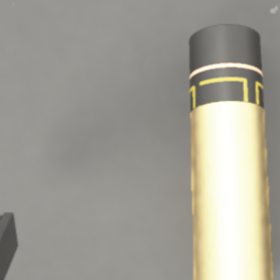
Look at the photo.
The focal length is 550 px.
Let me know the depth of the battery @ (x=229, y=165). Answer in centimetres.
9.7 cm

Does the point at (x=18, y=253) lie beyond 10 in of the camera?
no

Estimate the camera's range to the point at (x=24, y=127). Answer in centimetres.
12.3 cm

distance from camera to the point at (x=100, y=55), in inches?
4.9 in

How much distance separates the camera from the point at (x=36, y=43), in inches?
5.0 in

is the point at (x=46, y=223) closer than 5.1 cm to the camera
no

